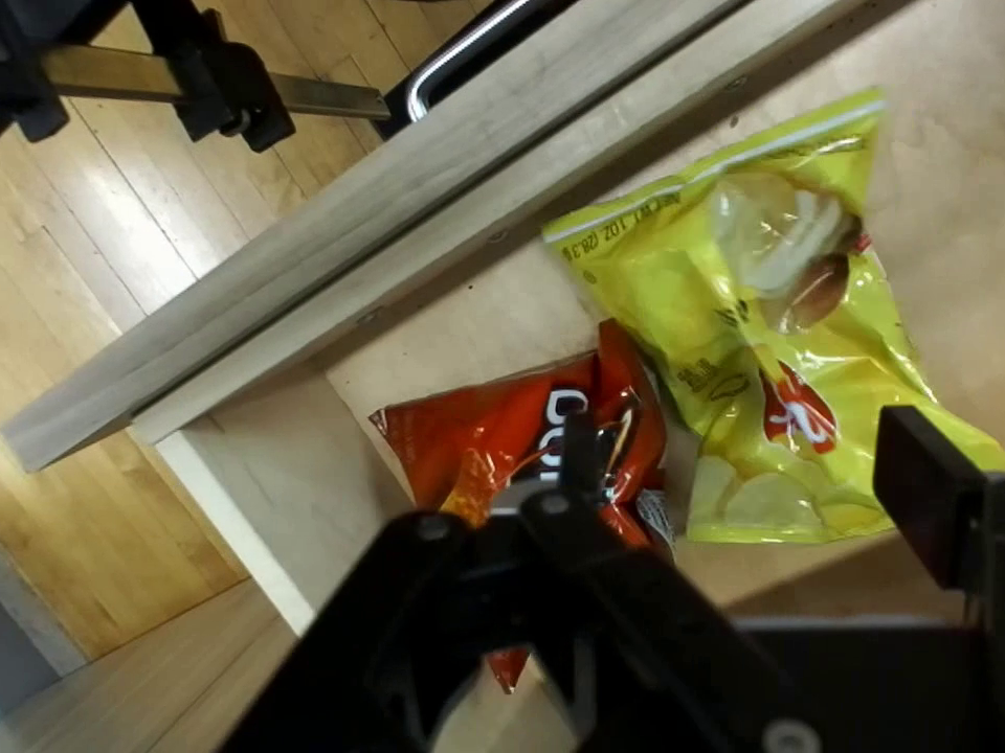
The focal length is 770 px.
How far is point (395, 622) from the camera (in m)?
0.096
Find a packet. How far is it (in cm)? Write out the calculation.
Location: (726, 259)
Endpoints: (708, 157), (868, 532)
Size in the image = sqrt((868 - 708)^2 + (532 - 157)^2) = 408 px
Physical size ≈ 15.1 cm
Distance from the camera = focal length * physical size / size in the image = 770 * 15.1 / 408 = 28.5 cm
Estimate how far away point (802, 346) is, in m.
0.279
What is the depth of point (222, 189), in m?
1.234
